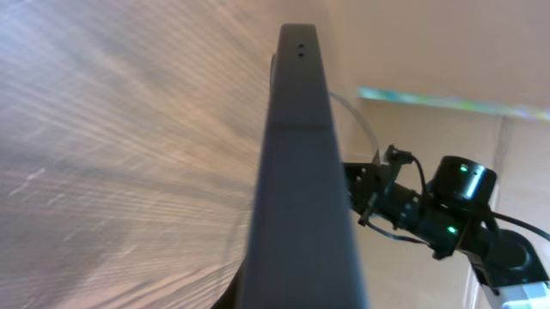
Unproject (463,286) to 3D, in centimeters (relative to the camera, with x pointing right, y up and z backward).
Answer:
(54.2, -37.9, -79.6)

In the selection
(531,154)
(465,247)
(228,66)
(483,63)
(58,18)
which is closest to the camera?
(58,18)

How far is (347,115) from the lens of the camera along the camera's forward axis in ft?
2.920

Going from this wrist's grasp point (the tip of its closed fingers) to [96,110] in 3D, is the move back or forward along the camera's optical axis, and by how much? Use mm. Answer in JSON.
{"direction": "forward", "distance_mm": 85}

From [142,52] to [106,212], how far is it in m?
0.119

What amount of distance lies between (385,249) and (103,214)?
881mm

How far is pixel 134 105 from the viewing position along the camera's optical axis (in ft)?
0.671

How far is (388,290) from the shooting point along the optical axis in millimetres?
64

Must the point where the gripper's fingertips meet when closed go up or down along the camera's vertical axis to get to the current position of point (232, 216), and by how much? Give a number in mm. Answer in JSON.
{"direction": "down", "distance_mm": 47}

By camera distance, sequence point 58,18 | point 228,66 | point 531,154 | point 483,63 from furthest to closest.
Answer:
point 531,154 → point 483,63 → point 228,66 → point 58,18

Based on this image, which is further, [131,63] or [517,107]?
[517,107]

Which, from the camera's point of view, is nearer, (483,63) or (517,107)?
(483,63)

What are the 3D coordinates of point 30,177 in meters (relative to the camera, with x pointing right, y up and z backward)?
(-0.138, -0.013, -0.155)

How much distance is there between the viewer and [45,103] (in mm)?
155

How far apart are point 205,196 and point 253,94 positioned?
5.43 inches

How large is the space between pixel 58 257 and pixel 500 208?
1.013 m

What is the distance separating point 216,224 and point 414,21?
0.591 meters

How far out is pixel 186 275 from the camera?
71 millimetres

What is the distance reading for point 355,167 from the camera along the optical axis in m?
0.435

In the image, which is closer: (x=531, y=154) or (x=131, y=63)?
(x=131, y=63)

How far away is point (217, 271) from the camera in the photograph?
1.170ft

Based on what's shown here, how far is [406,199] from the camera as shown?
388 millimetres

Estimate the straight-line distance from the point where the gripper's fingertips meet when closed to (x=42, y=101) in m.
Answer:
0.154

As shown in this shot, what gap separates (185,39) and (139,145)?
0.097 meters

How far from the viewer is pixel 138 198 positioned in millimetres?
225

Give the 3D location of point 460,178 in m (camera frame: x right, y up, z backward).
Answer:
(0.252, -0.033, -0.378)

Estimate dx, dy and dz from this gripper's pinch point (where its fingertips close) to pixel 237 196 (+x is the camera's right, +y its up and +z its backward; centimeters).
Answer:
(-4.9, -2.1, -27.1)
